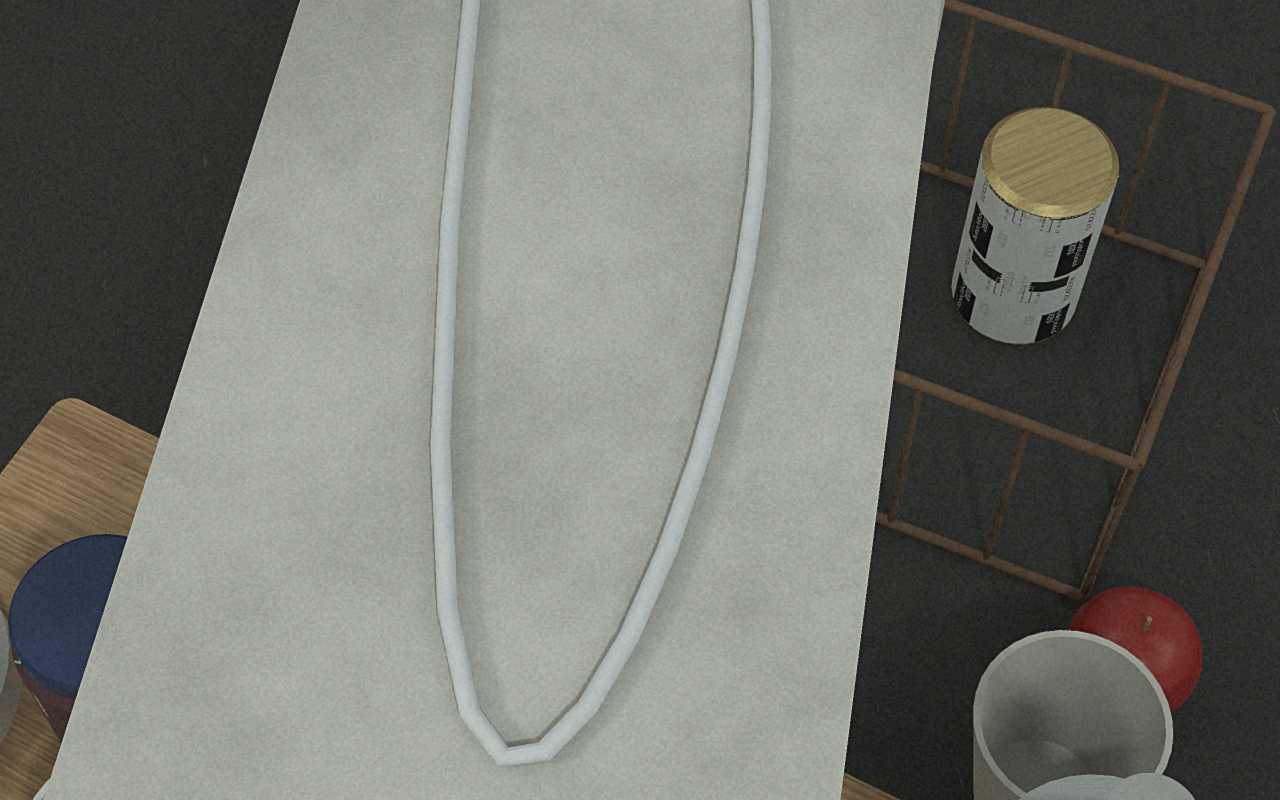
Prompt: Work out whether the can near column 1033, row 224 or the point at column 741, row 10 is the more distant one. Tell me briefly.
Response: The can near column 1033, row 224 is more distant.

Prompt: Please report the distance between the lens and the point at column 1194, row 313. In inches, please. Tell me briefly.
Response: Roughly 38.4 inches.

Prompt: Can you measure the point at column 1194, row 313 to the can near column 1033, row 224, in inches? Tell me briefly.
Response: Roughly 3.8 inches.

